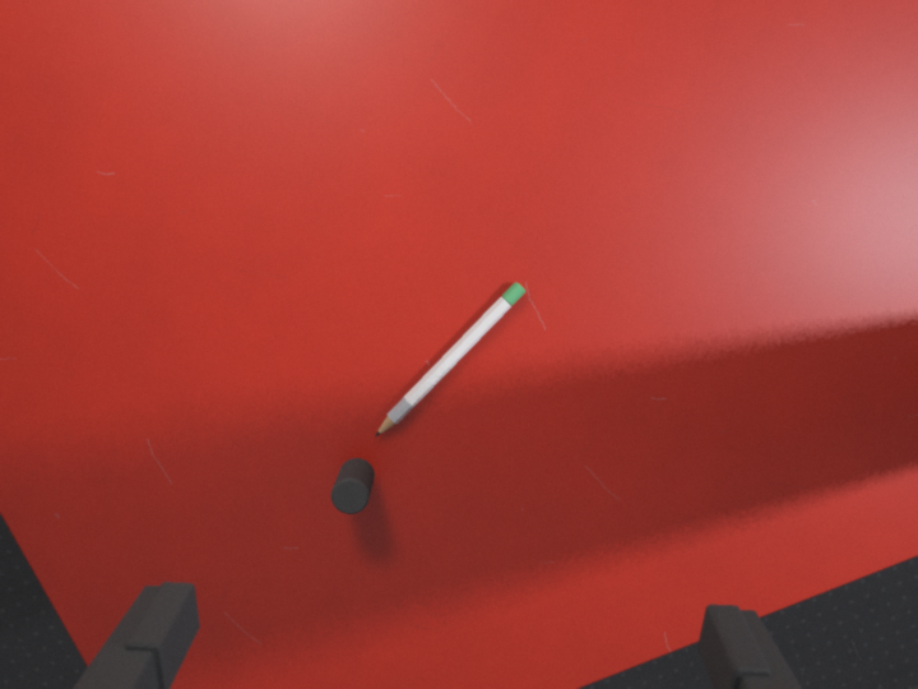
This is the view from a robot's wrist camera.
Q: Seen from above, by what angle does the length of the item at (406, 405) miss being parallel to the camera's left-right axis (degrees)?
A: 46
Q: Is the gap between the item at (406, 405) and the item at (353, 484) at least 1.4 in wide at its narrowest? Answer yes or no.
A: no
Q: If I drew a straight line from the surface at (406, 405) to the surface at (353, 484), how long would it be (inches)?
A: 2.2
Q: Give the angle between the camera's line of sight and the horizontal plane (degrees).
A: 80
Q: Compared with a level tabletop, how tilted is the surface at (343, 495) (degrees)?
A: 0
